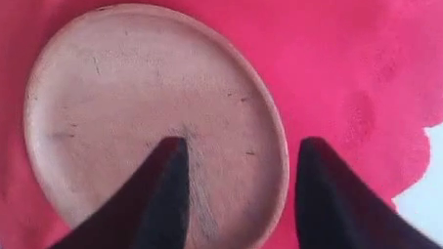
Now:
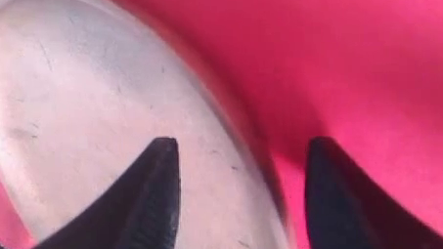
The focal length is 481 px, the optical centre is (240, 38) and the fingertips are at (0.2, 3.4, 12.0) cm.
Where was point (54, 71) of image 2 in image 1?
[101, 75]
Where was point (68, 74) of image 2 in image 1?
[114, 73]
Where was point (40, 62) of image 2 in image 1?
[90, 71]
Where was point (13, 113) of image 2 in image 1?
[54, 120]
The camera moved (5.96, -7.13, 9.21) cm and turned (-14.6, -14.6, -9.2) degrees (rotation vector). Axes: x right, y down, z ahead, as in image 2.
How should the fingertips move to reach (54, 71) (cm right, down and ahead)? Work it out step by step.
Match in image 1: (101, 75)
Lens distortion: small
Without the rotation = (101, 75) rotated by (14.6, 14.6, 9.2) degrees = (232, -60)
Disparity in x = 232 - 54 = 178 px
Pixels from centre = 232 - 240 = -8 px
Depth = (focal length * move right - pixels from centre * move ahead) / disparity = (481 * 5.96 - (-8) * 9.21) / 178 = (2866.76 - (-73.68)) / 178 = 2940.44 / 178 = 16.5 cm
Right of the camera = (x - centre x) * depth / focal length = (54 - 240) * 16.5 / 481 = -6.4 cm
Down from the camera = (y - centre y) * depth / focal length = (71 - 38) * 16.5 / 481 = 1.1 cm
From the fingertips = (right, down, depth) - fingertips = (-6.4, 1.1, 16.5) - (0.2, 3.4, 12.0) = (-6.6, -2.3, 4.5) cm
Between the fingers? no
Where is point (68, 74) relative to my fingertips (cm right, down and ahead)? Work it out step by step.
Match in image 1: (114, 73)
Lens distortion: small
Without the rotation = (114, 73) rotated by (14.6, 14.6, 9.2) degrees = (244, -61)
Disparity in x = 244 - 68 = 176 px
Pixels from centre = 244 - 240 = 4 px
Depth = (focal length * move right - pixels from centre * move ahead) / disparity = (481 * 5.96 - 4 * 9.21) / 176 = (2866.76 - 36.84) / 176 = 2829.92 / 176 = 16.1 cm
Right of the camera = (x - centre x) * depth / focal length = (68 - 240) * 16.1 / 481 = -5.8 cm
Down from the camera = (y - centre y) * depth / focal length = (74 - 38) * 16.1 / 481 = 1.2 cm
From the fingertips = (right, down, depth) - fingertips = (-5.8, 1.2, 16.1) - (0.2, 3.4, 12.0) = (-6.0, -2.2, 4.1) cm
Between the fingers? no
